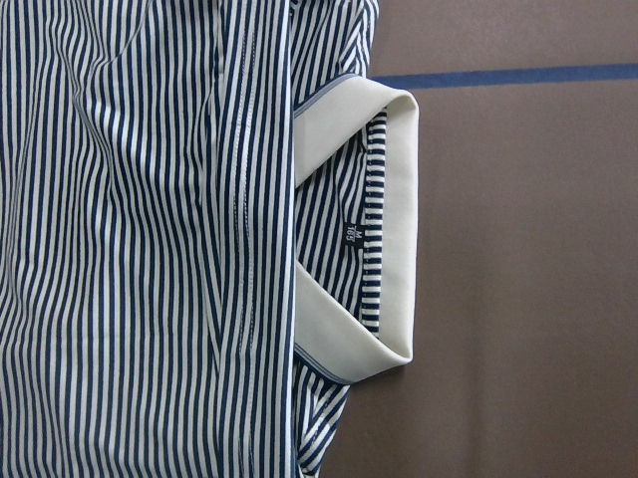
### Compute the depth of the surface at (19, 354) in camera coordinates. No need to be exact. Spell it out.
twelve inches

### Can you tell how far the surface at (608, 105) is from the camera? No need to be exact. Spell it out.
eleven inches

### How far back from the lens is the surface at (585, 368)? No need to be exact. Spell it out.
ten inches

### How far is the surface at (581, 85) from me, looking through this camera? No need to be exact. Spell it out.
eleven inches

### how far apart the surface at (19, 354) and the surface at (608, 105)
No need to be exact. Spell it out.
sixteen inches

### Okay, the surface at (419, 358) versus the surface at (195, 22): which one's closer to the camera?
the surface at (419, 358)

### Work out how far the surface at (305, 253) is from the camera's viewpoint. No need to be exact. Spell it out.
eleven inches

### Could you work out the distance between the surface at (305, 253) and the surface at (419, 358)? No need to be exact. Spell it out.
four inches

